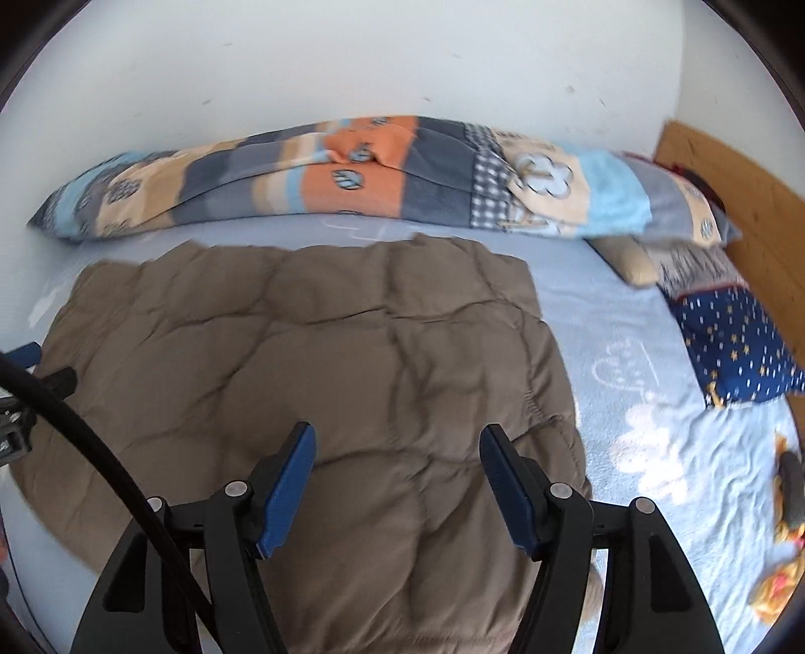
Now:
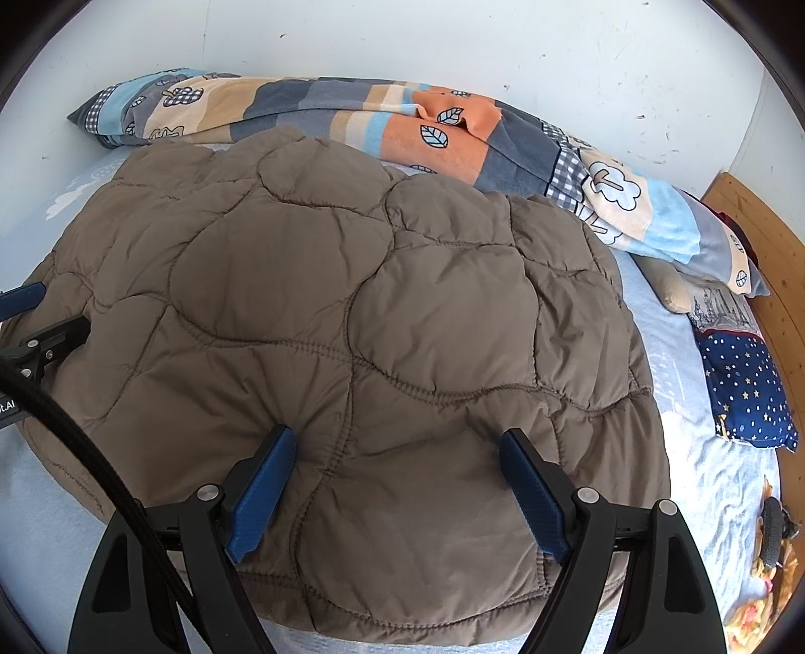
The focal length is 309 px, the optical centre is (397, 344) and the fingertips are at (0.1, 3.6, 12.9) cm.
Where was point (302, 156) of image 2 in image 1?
[195, 277]
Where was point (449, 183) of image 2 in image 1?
[321, 257]
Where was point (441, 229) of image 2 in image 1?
[304, 312]
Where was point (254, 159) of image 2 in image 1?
[164, 286]
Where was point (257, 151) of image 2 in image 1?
[167, 275]
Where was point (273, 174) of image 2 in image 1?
[174, 303]
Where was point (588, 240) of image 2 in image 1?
[479, 264]
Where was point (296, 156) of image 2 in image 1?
[191, 279]
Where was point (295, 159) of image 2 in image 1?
[190, 282]
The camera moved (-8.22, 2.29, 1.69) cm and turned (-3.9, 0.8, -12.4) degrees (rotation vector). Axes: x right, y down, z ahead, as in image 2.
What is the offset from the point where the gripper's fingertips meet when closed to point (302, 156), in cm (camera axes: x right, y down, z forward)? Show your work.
In image 1: (195, 277)
Lens distortion: too large to triangulate
Depth ~ 17.6 cm
Right of the camera ~ -6.5 cm
Down from the camera ~ -12.9 cm
From the fingertips = (right, down, depth) - fingertips = (-6.5, -12.9, 17.6) - (0.1, 3.6, 12.9) = (-6.6, -16.5, 4.7) cm
Would closing now pinch that exact spot? no
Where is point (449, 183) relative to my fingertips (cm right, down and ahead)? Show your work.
In image 1: (321, 257)
Lens distortion: too large to triangulate
Depth ~ 20.0 cm
Right of the camera ~ 3.8 cm
Down from the camera ~ -11.7 cm
From the fingertips = (right, down, depth) - fingertips = (3.8, -11.7, 20.0) - (0.1, 3.6, 12.9) = (3.7, -15.3, 7.1) cm
Would closing now pinch that exact spot? no
